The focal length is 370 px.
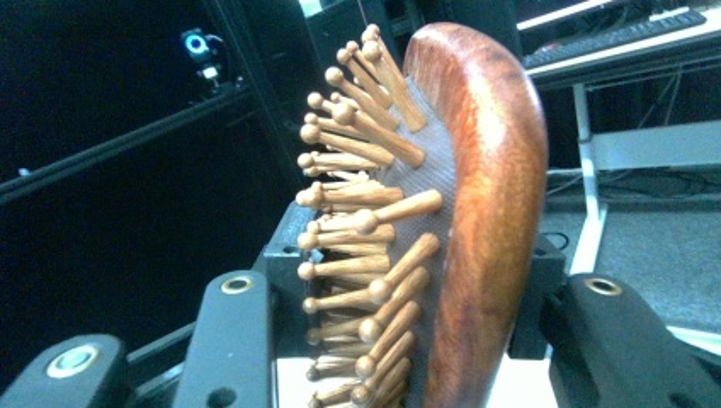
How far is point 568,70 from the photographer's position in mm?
1050

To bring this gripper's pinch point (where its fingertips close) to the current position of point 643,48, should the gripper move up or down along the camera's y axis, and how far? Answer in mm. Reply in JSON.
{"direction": "up", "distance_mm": 394}

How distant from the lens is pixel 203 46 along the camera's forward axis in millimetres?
1265

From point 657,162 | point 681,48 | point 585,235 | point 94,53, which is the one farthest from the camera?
point 585,235

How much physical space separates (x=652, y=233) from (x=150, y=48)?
6.134 ft

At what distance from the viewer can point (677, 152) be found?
1291mm

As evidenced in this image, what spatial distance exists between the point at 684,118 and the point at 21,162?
2.187 meters

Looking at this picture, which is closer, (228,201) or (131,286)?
(131,286)

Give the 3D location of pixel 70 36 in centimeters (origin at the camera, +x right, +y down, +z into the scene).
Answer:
(-77.5, -44.7, 98.3)

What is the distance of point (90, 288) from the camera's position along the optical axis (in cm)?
102.5

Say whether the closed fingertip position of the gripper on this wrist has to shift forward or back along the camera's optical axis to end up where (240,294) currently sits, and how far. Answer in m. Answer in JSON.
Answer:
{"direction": "back", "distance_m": 0.041}

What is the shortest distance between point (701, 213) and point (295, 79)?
163.0 cm

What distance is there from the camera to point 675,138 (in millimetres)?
1269

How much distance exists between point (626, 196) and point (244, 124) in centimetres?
165.8

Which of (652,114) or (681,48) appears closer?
(681,48)

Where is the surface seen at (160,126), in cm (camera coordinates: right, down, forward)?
(-62.2, -24.0, 114.8)

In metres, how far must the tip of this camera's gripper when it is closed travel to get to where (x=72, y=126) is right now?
1.189

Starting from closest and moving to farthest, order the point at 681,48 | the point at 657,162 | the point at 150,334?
1. the point at 681,48
2. the point at 150,334
3. the point at 657,162

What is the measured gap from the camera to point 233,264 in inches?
54.30

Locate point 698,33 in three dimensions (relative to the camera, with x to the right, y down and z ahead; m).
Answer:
(0.780, -0.393, 0.851)

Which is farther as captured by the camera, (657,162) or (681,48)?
(657,162)

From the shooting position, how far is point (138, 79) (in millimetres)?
1113

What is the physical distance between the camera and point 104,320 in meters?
1.054

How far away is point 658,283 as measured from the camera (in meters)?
1.191

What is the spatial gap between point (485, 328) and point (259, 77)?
1.434 m

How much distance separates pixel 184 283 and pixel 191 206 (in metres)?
0.257

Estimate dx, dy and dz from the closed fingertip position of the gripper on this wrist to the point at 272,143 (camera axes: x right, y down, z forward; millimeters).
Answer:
(-354, -244, 1357)
